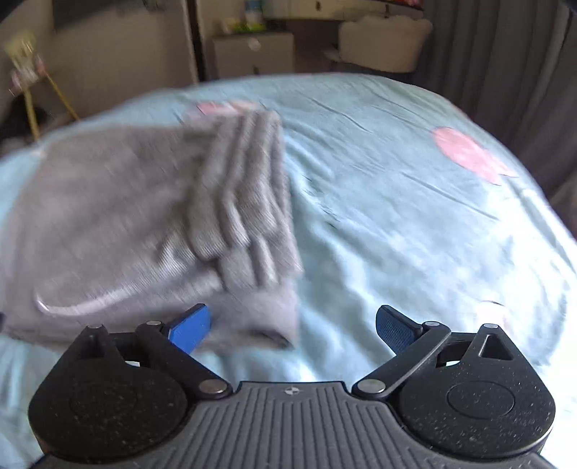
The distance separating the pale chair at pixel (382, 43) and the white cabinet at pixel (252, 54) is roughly 25.1 inches.
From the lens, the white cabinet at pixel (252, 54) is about 43.5 inches away.
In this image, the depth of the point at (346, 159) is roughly 11.3 inches.
